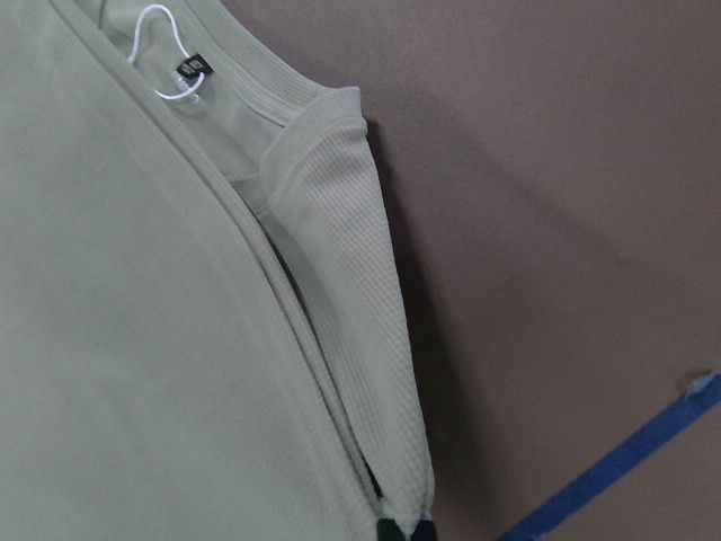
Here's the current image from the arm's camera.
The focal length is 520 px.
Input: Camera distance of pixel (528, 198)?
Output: I'd estimate 21.8cm.
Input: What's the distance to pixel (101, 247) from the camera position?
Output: Depth: 28.0cm.
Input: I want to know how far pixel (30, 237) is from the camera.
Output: 29.8cm, roughly.
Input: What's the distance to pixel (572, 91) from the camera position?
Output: The camera is 21.4cm from pixel (572, 91).
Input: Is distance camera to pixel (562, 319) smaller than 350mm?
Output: yep
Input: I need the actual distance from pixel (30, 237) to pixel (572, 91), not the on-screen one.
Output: Close to 29.4cm.
